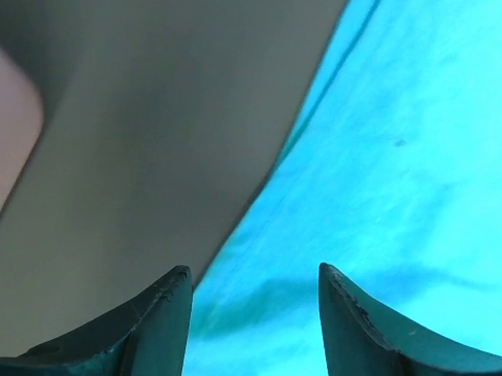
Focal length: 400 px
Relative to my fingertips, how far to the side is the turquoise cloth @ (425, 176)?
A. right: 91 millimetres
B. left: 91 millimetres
A. right: 91 millimetres
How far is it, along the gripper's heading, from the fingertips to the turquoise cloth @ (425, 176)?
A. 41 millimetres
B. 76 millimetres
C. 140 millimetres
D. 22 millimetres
B. 76 millimetres
